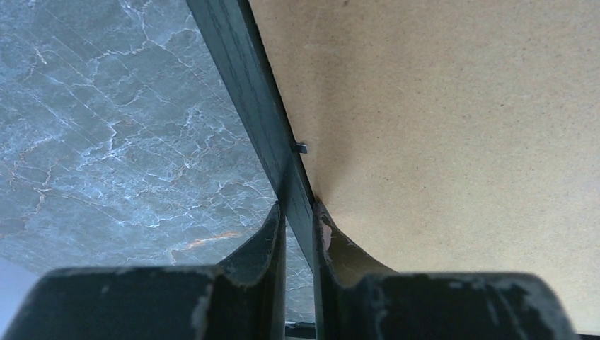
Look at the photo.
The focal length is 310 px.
What's the z-distance of the board at (439, 127) from the camera? A rough figure will do.
about 12 cm
What distance separates the board at (439, 127) from the spot at pixel (136, 173)? A rough figure will do.
about 16 cm
The spot at pixel (146, 195) closer than the spot at pixel (324, 228)?
nope
Depth-wise, which is further back, the spot at pixel (240, 241) or the spot at pixel (127, 63)?
the spot at pixel (240, 241)
